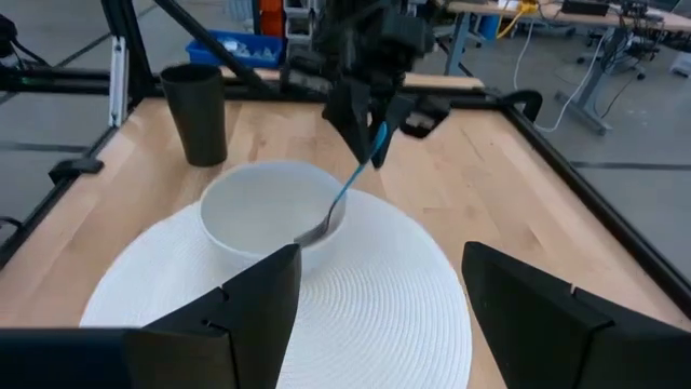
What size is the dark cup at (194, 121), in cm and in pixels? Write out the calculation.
True size ≈ 14.0 cm
Opposite edges: (191, 63), (197, 166)
Size in the image = √((197 - 191)² + (166 - 63)²) = 103 px
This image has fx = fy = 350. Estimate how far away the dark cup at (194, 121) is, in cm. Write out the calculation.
Depth = focal length · true size / size in the image = 350 · 14.0 / 103 = 47.6 cm
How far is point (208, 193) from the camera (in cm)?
36.2
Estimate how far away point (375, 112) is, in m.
0.36
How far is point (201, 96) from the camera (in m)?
0.44
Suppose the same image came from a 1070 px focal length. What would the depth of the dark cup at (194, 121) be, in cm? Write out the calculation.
Depth = focal length · true size / size in the image = 1070 · 14.0 / 103 = 145.4 cm
